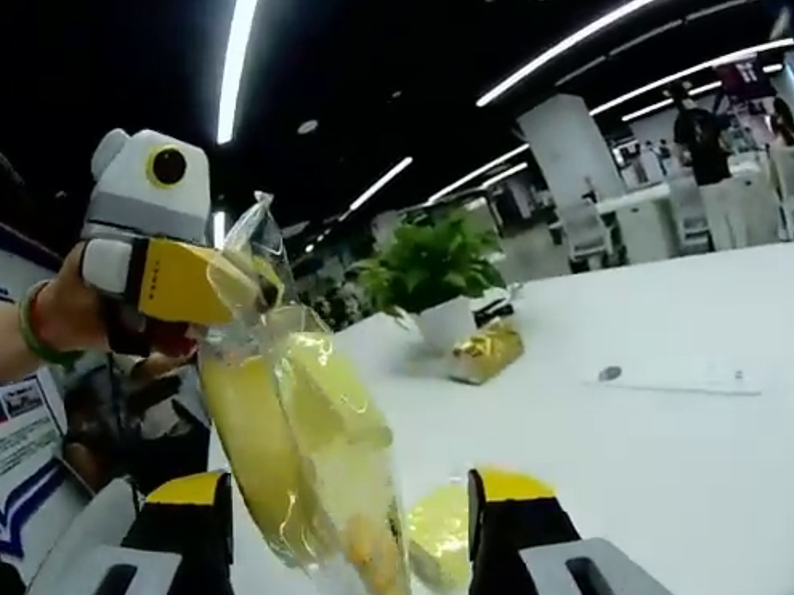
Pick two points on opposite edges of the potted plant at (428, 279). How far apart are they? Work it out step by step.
Real span ≈ 27.3 cm
Endpoints: (404, 316), (466, 224)
Apparent span = √((466 - 404)² + (316 - 224)²) = 111 px
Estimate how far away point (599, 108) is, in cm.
337.7
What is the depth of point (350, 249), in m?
5.745
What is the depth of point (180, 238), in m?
0.185
